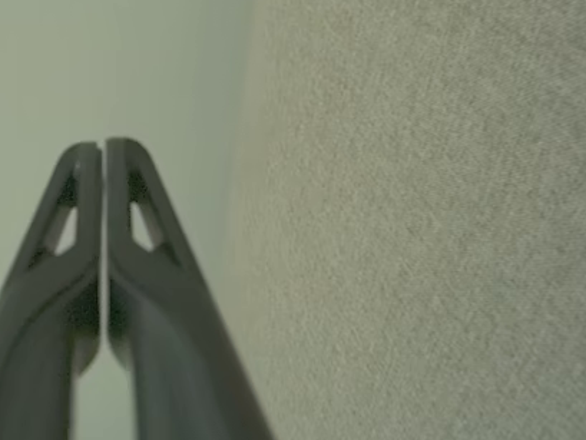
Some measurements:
Of point [430, 158] and point [360, 235], the one with the larger depth is point [360, 235].
Point [334, 363] sits 35.9 centimeters from the camera.
From the camera's viewpoint, the closer of point [444, 316] and point [346, 78] is point [444, 316].
Point [363, 267] has a depth from the camera of 31.8 centimeters.
As far as I can tell, point [413, 258] is 27.9 centimeters from the camera.
Point [363, 267] lies at a distance from point [413, 258] of about 4.2 centimeters.
